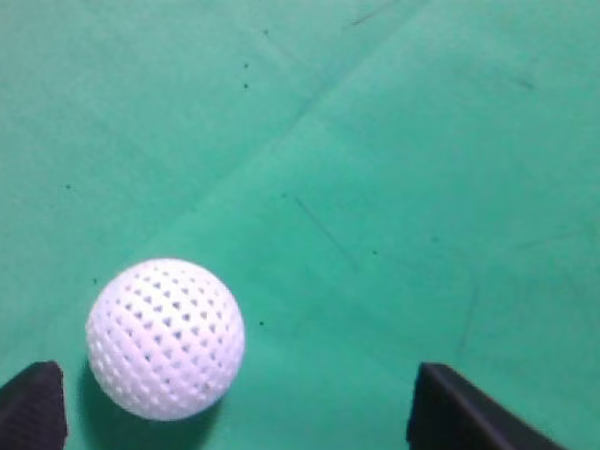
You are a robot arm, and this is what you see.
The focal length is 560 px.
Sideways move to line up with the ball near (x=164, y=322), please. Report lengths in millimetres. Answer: 17 millimetres left
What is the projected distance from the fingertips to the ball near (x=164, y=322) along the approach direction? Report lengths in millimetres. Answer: 10 millimetres
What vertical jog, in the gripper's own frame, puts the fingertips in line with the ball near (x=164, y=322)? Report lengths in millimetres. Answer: 15 millimetres up
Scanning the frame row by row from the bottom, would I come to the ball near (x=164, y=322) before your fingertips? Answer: no
